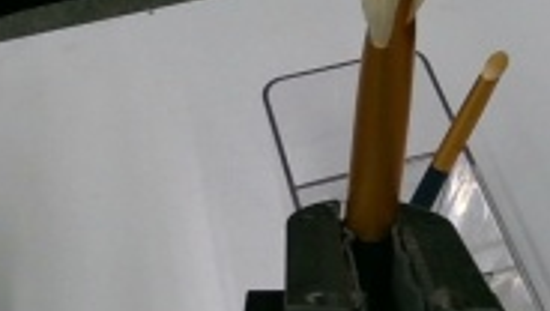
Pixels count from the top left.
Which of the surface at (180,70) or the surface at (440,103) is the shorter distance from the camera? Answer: The surface at (440,103)
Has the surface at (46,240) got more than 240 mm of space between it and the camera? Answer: Yep
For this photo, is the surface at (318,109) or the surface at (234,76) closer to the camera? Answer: The surface at (318,109)
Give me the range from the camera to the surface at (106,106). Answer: 367 mm
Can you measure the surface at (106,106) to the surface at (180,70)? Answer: 47 mm
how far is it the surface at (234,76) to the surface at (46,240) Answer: 136 mm
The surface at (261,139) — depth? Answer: 349 mm
